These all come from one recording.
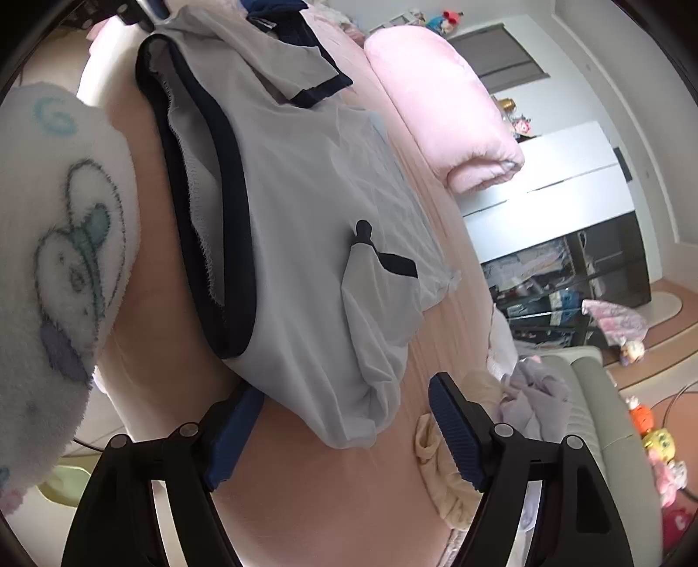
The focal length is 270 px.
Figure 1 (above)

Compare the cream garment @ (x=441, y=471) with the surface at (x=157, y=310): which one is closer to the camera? Checking the cream garment @ (x=441, y=471) against the surface at (x=157, y=310), the one with less depth is the surface at (x=157, y=310).
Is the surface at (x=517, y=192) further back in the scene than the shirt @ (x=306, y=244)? Yes
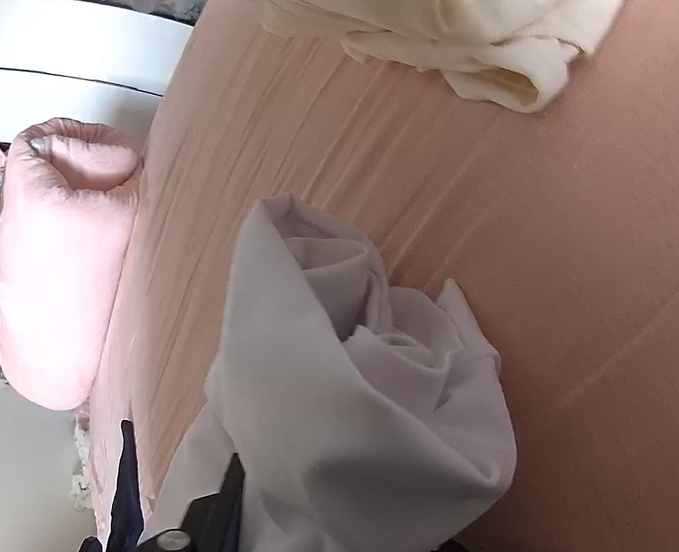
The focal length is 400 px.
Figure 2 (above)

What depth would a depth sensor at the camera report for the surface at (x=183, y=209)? The camera sees the surface at (x=183, y=209) at a depth of 0.424 metres.
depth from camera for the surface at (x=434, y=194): The camera is separated from the surface at (x=434, y=194) by 0.126 metres.
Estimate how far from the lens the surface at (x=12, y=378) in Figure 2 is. The image puts the surface at (x=12, y=378) in Figure 2 at a depth of 0.890 metres.
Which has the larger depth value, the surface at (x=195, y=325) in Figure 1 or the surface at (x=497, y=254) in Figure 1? Between the surface at (x=195, y=325) in Figure 1 and the surface at (x=497, y=254) in Figure 1, the one lying at greater depth is the surface at (x=497, y=254) in Figure 1.
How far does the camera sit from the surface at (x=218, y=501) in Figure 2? The distance between the lens and the surface at (x=218, y=501) in Figure 2 is 0.077 metres.
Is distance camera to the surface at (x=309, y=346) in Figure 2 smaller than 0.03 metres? No
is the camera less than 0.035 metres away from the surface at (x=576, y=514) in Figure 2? No
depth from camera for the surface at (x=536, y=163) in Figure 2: Measured from the camera, the surface at (x=536, y=163) in Figure 2 is 0.097 metres away.
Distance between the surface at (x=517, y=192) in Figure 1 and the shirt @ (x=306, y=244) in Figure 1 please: A straight line from the surface at (x=517, y=192) in Figure 1 to the shirt @ (x=306, y=244) in Figure 1 would be 2.163 metres long.
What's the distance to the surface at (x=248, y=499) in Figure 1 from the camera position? The distance from the camera to the surface at (x=248, y=499) in Figure 1 is 0.083 metres.
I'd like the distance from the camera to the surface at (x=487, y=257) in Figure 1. From the lens, the surface at (x=487, y=257) in Figure 1 is about 1.933 metres away.
